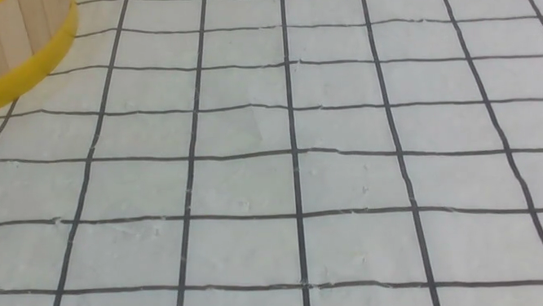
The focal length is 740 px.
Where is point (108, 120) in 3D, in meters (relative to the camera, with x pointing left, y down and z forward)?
(0.083, -0.017, 0.375)

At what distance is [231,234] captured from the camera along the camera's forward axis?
0.31 metres

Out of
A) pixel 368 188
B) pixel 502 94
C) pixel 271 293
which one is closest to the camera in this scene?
pixel 271 293

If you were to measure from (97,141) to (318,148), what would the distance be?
0.11 meters

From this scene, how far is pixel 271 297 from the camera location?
0.919 ft

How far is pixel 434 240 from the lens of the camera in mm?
303

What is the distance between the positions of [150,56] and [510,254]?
0.23 metres

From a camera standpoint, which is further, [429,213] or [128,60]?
[128,60]

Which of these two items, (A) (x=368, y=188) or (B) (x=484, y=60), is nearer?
(A) (x=368, y=188)

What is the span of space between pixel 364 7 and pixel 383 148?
13.4cm

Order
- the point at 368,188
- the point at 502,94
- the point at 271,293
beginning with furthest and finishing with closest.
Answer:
the point at 502,94 > the point at 368,188 > the point at 271,293

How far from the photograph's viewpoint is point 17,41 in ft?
1.27

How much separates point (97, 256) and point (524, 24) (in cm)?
27.7

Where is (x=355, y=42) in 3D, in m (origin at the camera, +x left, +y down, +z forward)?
(-0.047, -0.061, 0.425)

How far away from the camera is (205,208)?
32.1 cm

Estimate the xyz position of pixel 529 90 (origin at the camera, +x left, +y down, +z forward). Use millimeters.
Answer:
(-128, -30, 384)

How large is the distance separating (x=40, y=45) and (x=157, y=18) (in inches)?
3.22

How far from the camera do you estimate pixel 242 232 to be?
0.31 metres

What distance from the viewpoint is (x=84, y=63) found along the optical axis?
1.377ft

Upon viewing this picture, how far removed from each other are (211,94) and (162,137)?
43mm

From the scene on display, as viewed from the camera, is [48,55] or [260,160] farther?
[48,55]

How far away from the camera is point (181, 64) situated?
1.362 feet

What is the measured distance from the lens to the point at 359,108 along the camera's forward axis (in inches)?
14.82
